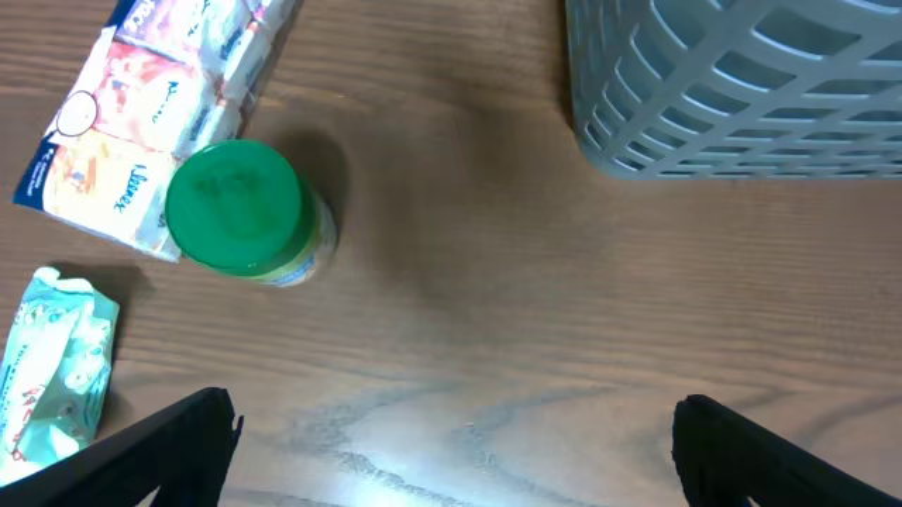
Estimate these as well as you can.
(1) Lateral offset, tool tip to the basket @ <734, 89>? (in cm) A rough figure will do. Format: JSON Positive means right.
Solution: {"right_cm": 10}
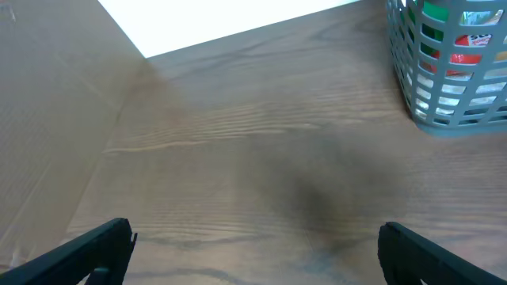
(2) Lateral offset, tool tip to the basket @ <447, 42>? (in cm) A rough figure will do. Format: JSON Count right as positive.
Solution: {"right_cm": 17}
